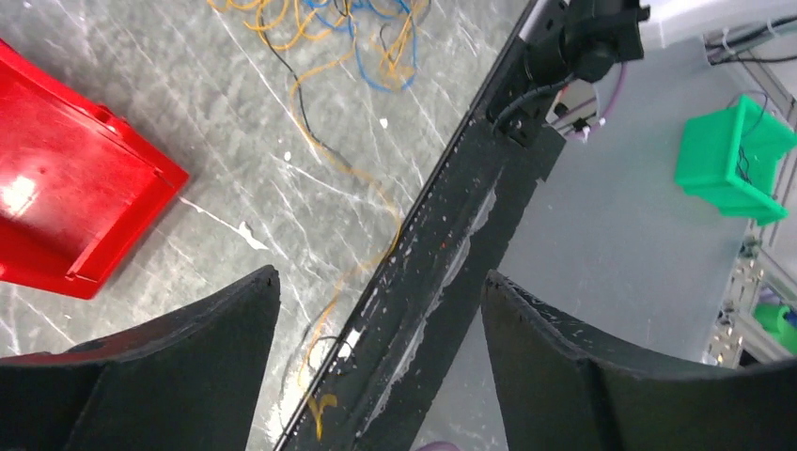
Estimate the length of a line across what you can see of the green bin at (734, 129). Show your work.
Real size ≈ 17.4 cm
Edges: (727, 215), (749, 97)
Size in pixels = sqrt((749 - 727)^2 + (215 - 97)^2) = 120 px
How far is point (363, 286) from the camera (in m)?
0.41
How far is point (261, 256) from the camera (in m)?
0.38
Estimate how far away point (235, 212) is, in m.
0.37
